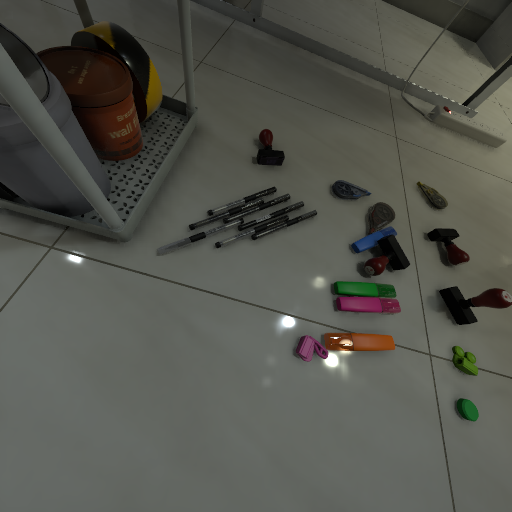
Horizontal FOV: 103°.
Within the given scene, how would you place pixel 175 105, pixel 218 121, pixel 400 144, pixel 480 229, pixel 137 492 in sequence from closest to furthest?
pixel 137 492, pixel 175 105, pixel 218 121, pixel 480 229, pixel 400 144

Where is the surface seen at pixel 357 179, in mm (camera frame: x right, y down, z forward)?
(243, -183, 481)

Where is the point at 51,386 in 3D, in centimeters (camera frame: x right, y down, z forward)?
(-22.4, 14.3, 22.0)

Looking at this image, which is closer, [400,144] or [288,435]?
[288,435]

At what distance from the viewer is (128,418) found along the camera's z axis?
0.223 metres

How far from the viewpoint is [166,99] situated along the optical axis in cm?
41.1

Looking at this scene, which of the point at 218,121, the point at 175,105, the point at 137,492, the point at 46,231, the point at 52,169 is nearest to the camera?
the point at 137,492

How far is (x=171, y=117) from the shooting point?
420 mm

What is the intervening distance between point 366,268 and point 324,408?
23.1 cm

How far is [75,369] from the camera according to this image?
0.230 meters

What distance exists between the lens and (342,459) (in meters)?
0.248

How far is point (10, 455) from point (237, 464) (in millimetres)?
223

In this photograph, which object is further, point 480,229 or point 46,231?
point 480,229

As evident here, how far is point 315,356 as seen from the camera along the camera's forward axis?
0.958 ft

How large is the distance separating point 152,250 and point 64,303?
121mm

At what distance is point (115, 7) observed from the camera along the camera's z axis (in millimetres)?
572

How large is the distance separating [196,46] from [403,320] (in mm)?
863

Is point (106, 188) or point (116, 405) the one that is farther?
point (106, 188)

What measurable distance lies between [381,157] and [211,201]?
48.5 centimetres

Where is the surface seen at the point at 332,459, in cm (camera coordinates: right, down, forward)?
(9.4, 24.9, 24.6)

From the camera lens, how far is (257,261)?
33.5 centimetres

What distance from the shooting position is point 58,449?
20.2 cm

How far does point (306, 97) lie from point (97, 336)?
2.439 feet
